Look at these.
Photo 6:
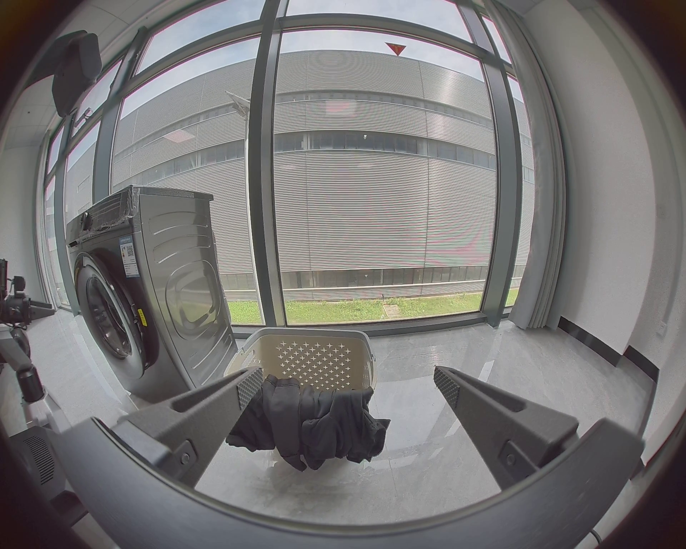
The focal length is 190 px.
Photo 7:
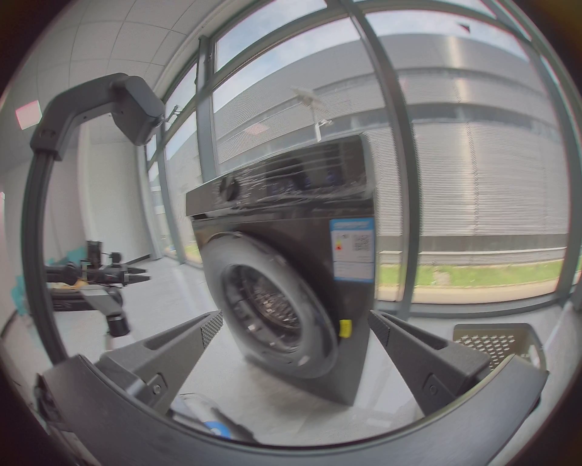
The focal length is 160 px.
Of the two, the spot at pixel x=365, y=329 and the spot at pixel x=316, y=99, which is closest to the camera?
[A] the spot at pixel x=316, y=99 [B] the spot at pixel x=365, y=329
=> B
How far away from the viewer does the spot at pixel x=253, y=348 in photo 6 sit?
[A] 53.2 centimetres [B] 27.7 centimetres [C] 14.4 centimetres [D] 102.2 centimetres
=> A
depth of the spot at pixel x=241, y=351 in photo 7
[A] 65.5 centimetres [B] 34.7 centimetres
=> A
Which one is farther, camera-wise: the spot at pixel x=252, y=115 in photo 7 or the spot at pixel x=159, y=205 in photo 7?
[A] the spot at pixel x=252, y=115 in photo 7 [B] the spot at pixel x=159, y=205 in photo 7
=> B
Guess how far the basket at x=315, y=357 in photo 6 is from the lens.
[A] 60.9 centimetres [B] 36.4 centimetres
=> A
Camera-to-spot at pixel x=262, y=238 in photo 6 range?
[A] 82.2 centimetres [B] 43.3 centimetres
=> A
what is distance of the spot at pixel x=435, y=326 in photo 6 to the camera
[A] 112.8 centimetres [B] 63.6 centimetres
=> A
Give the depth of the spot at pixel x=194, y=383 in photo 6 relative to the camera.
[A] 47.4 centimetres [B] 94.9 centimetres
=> A
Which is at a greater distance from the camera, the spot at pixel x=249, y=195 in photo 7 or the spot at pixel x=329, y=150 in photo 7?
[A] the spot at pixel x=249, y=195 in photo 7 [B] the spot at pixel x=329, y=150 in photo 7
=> A
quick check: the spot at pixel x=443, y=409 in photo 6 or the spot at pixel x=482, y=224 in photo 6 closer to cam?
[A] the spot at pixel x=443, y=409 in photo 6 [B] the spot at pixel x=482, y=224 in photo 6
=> A
